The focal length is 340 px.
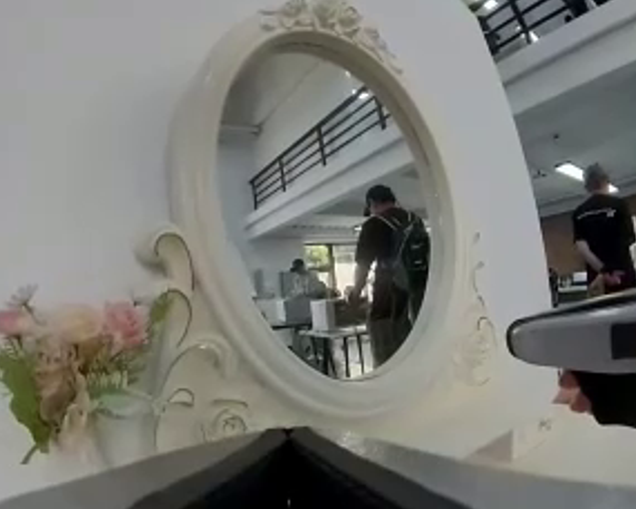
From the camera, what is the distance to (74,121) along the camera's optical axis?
0.324m

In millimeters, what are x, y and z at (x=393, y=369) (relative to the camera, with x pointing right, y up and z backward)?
(125, -185, -529)

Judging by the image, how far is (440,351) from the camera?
0.576 meters

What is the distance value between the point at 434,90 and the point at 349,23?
0.903ft

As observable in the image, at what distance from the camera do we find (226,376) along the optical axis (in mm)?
365

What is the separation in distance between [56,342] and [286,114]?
44.9 cm

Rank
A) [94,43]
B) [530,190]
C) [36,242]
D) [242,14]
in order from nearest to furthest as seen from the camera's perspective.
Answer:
[36,242], [94,43], [242,14], [530,190]

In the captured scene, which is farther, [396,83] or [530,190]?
[530,190]

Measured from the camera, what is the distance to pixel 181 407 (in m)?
0.330

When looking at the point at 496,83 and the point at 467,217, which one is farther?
the point at 496,83

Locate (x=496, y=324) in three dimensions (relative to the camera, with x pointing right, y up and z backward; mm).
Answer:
(391, -150, -695)

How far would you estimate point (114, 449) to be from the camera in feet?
0.930

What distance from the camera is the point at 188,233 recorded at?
358 mm

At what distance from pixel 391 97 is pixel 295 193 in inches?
12.85

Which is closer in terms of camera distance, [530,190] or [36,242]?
[36,242]

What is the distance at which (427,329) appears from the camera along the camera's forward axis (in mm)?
599

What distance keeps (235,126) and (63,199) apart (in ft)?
0.796

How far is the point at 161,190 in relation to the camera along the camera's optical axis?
1.203 ft

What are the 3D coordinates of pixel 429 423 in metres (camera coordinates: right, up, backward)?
(0.194, -0.284, -0.531)

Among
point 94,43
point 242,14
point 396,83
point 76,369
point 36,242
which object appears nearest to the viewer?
point 76,369

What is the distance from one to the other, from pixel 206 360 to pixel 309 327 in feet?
0.521

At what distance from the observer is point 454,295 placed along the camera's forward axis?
61.9 cm

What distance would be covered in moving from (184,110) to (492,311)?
69.3 cm
